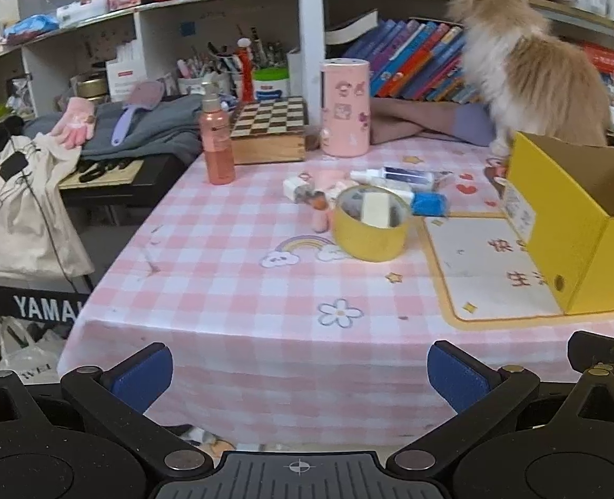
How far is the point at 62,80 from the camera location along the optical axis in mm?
991

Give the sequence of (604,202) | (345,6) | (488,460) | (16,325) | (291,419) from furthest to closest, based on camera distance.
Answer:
(16,325) → (345,6) → (604,202) → (291,419) → (488,460)

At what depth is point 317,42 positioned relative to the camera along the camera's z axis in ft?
2.37

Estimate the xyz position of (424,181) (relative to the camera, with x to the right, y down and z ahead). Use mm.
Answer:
(165, -96, 532)

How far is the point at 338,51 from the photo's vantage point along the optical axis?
810mm

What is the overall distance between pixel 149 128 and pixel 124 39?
599mm

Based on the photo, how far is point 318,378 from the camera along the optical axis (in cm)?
36.2

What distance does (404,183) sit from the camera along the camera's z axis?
0.52m

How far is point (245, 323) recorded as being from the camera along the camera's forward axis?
35.6 cm

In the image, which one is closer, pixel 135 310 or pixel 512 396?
pixel 512 396

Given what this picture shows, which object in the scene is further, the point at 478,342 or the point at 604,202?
the point at 604,202

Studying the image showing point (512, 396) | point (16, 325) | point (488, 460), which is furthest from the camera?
point (16, 325)

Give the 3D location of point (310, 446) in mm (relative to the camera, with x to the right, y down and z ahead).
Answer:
(5, 247, 450)

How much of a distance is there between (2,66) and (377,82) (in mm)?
1300

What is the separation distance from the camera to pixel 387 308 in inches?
14.45

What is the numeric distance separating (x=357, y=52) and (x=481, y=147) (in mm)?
349

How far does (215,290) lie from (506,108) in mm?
585

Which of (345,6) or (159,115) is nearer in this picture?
(159,115)

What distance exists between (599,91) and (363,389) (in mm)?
660

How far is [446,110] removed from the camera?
0.73 m

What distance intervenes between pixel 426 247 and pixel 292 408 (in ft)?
0.78

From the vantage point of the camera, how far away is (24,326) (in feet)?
3.30

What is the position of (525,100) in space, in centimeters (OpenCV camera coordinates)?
(38.1, -25.9, 57.5)
